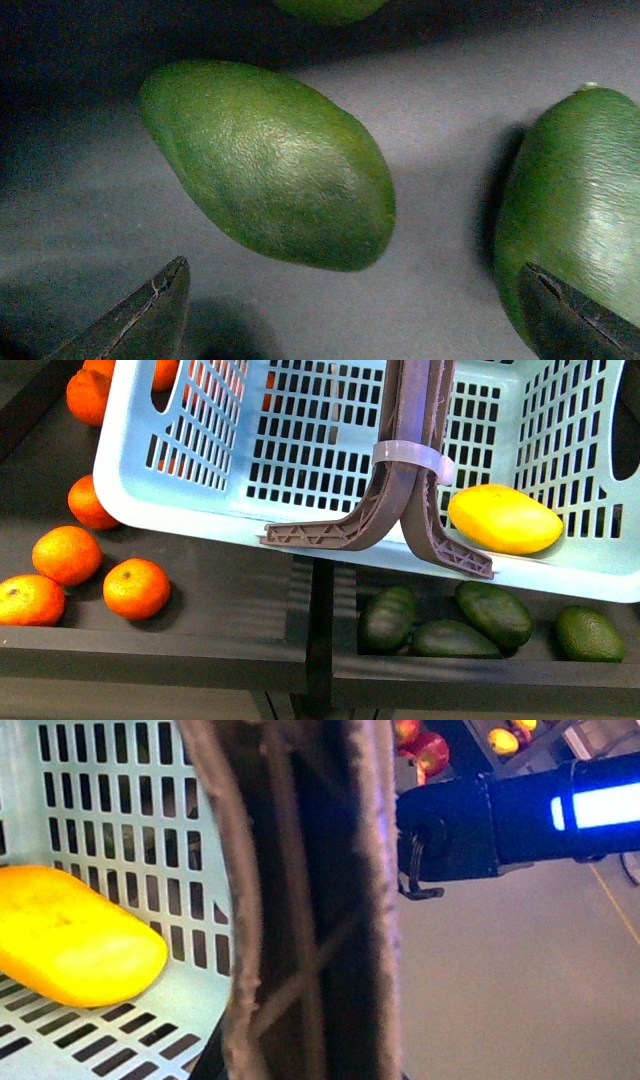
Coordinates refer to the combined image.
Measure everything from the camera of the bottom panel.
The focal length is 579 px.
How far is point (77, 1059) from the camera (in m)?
0.261
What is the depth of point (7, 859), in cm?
33.3
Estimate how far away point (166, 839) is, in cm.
29.2
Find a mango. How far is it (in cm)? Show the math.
Pixel: (60, 933)
Edges: (25, 986), (89, 887)
Size in the image = √((89 - 25)² + (986 - 887)²) = 118 px
Actual size ≈ 6.2 cm
Distance = focal length · actual size / size in the image = 579 · 6.2 / 118 = 30.4 cm
